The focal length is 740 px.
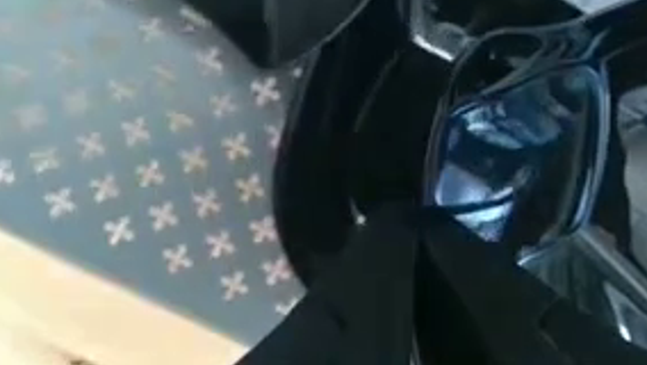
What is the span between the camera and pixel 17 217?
183 mm

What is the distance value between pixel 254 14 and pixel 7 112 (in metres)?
0.07

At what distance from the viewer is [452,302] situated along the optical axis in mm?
80

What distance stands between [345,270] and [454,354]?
15mm

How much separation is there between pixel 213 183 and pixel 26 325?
0.591 ft

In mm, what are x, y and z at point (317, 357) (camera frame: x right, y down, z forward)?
(0, 15, 64)

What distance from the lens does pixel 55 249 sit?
185mm

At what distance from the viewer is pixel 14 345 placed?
12.78 inches

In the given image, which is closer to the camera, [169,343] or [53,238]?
[53,238]

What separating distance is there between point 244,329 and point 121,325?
6.02 inches

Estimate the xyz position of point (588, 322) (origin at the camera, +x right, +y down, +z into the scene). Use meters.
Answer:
(0.025, 0.013, 0.070)

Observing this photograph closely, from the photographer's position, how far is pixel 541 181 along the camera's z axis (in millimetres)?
167

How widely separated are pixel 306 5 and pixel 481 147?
0.164ft

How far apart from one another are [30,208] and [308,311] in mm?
129

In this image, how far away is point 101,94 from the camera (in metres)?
0.18

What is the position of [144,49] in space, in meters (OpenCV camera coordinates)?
(-0.043, -0.033, 0.179)

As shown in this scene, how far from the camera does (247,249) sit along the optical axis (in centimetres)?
18.8

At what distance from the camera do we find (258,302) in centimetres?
19.0

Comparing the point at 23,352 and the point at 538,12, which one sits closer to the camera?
the point at 538,12

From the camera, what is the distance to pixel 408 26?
0.16m
